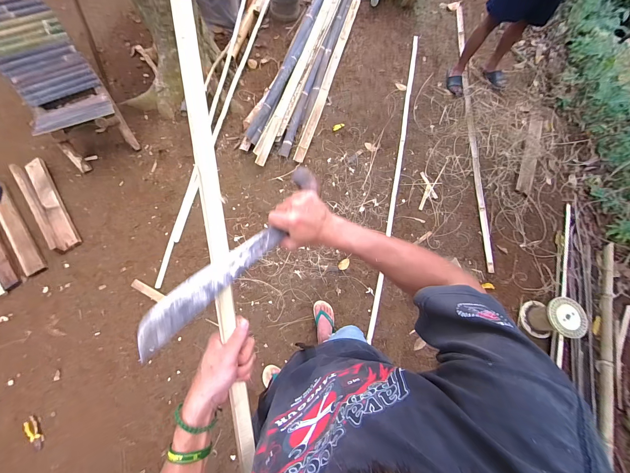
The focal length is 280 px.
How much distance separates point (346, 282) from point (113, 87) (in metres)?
2.183

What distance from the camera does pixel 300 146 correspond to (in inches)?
72.33

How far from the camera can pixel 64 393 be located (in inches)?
54.18

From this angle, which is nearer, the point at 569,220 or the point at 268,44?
the point at 569,220

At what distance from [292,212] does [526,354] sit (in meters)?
0.336

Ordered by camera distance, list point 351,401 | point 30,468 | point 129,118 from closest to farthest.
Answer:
point 351,401 < point 30,468 < point 129,118

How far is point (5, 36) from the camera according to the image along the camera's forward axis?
1475mm

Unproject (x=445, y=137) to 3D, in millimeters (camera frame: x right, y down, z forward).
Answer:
(907, -690, 1921)

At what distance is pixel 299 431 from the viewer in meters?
0.362

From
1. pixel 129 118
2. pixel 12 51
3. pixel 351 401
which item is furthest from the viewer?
pixel 129 118

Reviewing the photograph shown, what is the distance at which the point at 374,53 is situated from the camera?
2197 mm

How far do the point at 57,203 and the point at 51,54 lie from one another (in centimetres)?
85.1

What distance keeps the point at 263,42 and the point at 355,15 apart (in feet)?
2.680

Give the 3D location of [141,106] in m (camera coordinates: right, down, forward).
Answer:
(-1.281, -0.965, 2.043)

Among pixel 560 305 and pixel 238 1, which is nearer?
pixel 560 305

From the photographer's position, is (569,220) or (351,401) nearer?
(351,401)

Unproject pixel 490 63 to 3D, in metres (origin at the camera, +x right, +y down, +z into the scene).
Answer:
(1.345, -1.326, 2.114)

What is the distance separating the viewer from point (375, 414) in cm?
28.1

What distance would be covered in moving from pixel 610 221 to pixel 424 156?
1.085m

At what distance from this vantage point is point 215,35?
2.289 metres

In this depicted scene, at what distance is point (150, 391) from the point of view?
140.1 centimetres

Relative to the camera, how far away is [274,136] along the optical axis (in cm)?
183.7

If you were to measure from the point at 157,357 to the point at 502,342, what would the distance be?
160.8cm
